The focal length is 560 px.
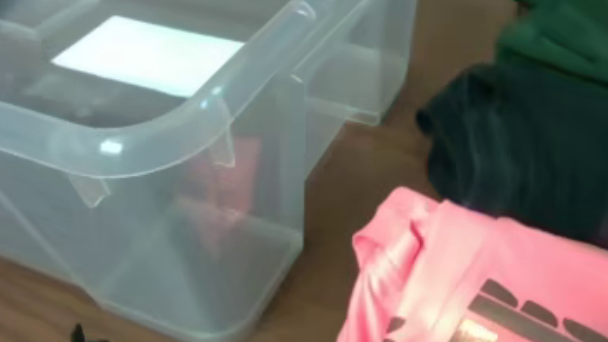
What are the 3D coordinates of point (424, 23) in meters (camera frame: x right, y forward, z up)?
(0.097, 0.443, 0.118)

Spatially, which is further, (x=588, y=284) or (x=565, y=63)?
(x=565, y=63)

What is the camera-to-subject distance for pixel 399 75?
1.204 ft

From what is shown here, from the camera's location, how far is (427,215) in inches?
10.08

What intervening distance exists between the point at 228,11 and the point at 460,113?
207 mm

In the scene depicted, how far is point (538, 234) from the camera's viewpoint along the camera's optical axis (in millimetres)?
240

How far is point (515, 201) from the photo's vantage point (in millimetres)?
256

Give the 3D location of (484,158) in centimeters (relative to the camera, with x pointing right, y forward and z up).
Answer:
(9.3, 27.7, 0.7)

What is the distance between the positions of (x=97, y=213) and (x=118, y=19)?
29.2 centimetres

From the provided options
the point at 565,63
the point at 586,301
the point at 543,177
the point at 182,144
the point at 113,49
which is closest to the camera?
the point at 182,144

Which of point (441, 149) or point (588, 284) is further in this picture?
point (441, 149)

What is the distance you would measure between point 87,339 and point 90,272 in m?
0.037

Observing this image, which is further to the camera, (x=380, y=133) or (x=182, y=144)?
(x=380, y=133)

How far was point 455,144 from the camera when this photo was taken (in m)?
0.300

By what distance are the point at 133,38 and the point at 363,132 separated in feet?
0.621

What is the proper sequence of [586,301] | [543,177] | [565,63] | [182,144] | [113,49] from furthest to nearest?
[113,49], [565,63], [543,177], [586,301], [182,144]

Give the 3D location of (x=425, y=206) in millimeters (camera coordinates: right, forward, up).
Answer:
(58, 261, -17)

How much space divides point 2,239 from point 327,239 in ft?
0.488

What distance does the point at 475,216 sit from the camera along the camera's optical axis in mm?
251

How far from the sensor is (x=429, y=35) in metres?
0.430

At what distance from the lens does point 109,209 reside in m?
0.189

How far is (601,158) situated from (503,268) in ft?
0.285

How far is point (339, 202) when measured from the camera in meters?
0.311
